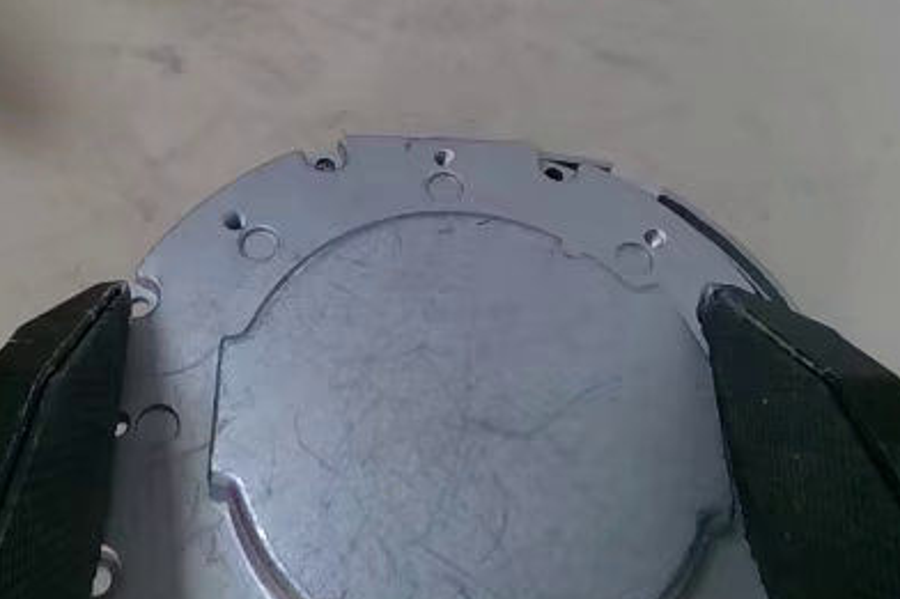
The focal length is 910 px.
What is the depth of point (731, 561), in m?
0.087
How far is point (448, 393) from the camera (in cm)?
9.6
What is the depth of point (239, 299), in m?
0.105
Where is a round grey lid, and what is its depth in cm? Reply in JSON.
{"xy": [423, 492], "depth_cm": 9.0}
